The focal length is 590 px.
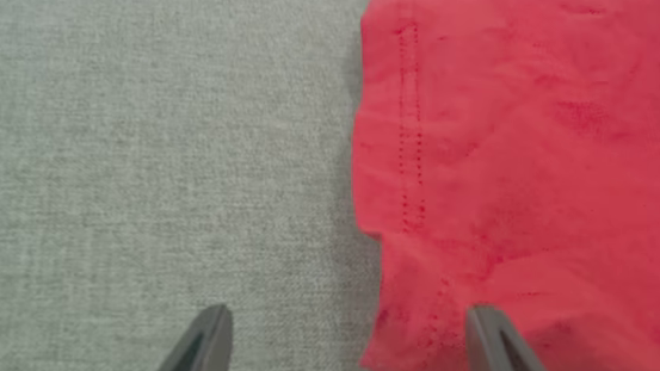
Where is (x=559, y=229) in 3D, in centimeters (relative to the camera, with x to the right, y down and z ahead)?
(6.3, 1.2, 15.8)

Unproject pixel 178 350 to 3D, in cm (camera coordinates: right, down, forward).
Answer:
(-2.5, 2.7, 9.2)

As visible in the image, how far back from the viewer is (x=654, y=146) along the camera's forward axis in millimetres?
192

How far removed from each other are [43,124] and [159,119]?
0.031m

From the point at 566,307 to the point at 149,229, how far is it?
0.101 meters

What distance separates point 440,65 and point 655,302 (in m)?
0.092

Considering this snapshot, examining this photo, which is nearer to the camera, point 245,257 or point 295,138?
point 245,257

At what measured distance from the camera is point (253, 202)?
6.23 inches

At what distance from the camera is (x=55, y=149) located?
160 millimetres

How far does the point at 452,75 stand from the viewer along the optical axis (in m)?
0.181

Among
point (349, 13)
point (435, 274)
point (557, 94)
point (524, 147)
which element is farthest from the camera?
point (349, 13)

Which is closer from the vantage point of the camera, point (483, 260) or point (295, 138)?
point (483, 260)

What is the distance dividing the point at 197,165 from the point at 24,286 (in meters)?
0.056

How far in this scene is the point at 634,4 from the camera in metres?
0.218

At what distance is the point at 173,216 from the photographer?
149 mm

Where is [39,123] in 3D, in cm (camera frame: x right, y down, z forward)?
(-8.0, -1.7, 16.7)

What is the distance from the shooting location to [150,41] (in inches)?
8.20

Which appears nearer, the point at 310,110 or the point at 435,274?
the point at 435,274

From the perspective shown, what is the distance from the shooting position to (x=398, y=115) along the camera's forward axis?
0.167 metres

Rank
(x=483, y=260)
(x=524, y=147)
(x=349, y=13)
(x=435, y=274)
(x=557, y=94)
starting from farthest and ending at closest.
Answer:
(x=349, y=13)
(x=557, y=94)
(x=524, y=147)
(x=483, y=260)
(x=435, y=274)

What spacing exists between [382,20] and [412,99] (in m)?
0.042

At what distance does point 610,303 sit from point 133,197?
4.86 inches

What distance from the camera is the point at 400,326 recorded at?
0.112 meters
